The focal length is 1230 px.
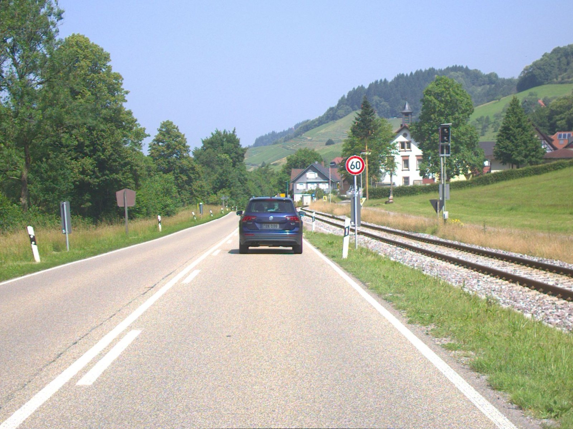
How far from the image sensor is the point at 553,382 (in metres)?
10.1

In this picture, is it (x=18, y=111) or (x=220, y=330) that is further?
(x=18, y=111)

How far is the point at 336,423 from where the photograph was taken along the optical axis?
8.60 metres

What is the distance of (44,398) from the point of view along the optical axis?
9.70 m

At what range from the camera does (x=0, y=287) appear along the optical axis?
23377 mm

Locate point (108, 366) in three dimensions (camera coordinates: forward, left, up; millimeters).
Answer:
(11470, 1659, -1410)

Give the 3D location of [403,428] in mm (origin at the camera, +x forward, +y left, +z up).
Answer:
(8410, -799, -1460)

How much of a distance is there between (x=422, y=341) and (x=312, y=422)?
5224mm

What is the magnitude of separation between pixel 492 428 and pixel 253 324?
7247 mm

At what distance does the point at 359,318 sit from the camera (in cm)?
1641

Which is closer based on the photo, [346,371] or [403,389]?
[403,389]

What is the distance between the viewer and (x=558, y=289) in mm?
24415

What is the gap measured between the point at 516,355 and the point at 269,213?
70.6ft

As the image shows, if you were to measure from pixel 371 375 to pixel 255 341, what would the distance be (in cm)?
275

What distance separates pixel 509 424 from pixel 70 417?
3.11 meters

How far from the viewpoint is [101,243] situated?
4368 cm

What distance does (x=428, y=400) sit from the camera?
9.56 metres

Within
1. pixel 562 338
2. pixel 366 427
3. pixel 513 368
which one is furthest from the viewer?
pixel 562 338

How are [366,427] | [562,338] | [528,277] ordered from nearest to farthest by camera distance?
[366,427] < [562,338] < [528,277]

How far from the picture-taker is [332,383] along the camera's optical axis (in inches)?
413

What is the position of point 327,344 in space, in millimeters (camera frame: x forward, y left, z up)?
(13355, -450, -1403)

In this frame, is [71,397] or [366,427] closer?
[366,427]

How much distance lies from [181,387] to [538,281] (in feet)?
59.2
